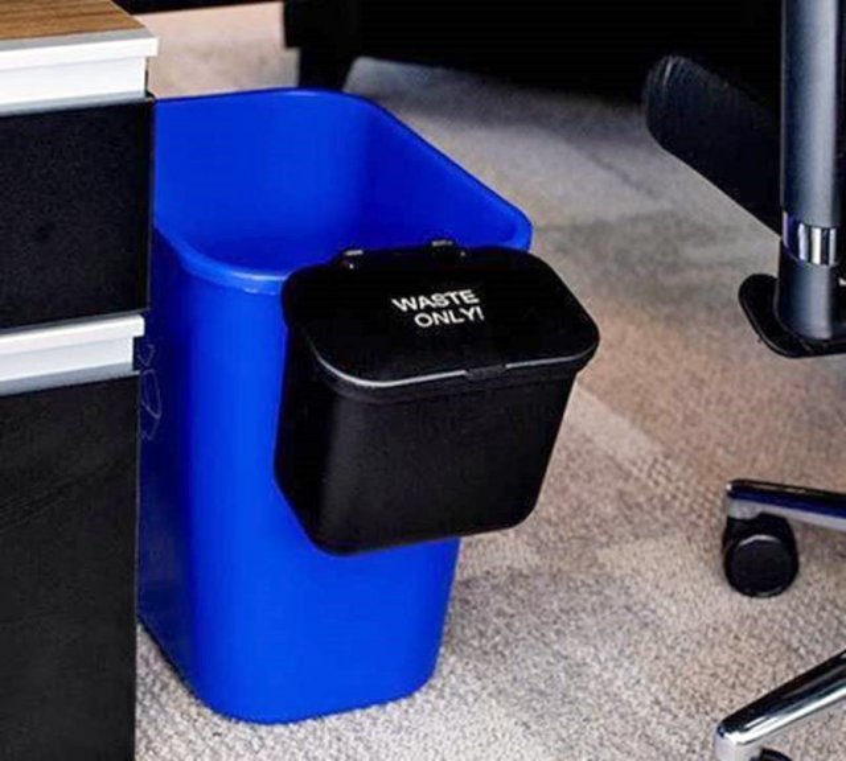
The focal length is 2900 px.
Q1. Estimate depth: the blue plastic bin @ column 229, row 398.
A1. It's roughly 205.5 centimetres from the lens.

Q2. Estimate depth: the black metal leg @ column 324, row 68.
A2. It's roughly 330.1 centimetres from the lens.

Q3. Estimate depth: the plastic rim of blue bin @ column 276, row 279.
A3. It's roughly 200.8 centimetres from the lens.

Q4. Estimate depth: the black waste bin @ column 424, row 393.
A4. It's roughly 195.4 centimetres from the lens.

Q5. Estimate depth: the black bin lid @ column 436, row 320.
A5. It's roughly 197.5 centimetres from the lens.

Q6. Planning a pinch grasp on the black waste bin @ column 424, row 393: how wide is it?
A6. 22.6 centimetres

